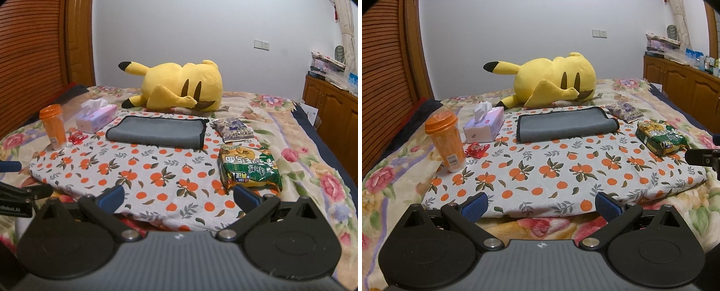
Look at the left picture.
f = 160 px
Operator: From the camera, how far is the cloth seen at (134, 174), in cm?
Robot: About 36.5 cm.
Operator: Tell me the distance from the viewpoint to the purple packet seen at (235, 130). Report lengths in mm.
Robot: 519 mm from the camera.
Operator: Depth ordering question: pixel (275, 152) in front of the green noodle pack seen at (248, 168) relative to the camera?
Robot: No
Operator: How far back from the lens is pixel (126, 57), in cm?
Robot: Maybe 167.4 cm.
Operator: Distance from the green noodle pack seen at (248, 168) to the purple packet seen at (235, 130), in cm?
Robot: It comes to 21.1 cm.
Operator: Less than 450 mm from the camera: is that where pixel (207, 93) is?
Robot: No
